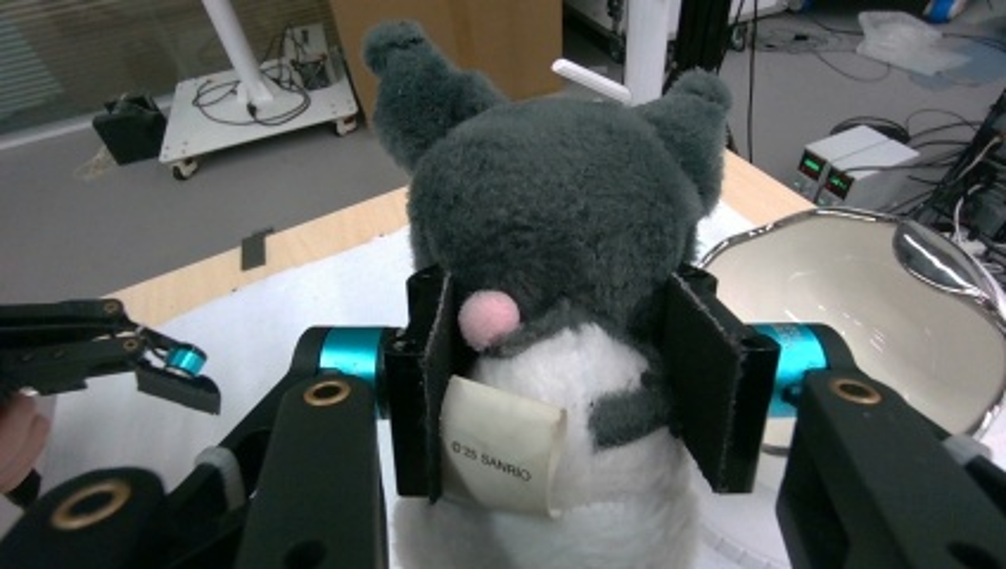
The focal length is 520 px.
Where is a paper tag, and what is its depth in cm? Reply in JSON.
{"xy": [501, 427], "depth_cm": 7.2}
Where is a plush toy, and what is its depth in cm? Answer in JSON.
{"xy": [563, 190], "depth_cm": 8.0}
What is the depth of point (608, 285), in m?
0.082
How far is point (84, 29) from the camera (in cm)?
199.1
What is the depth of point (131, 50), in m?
2.092
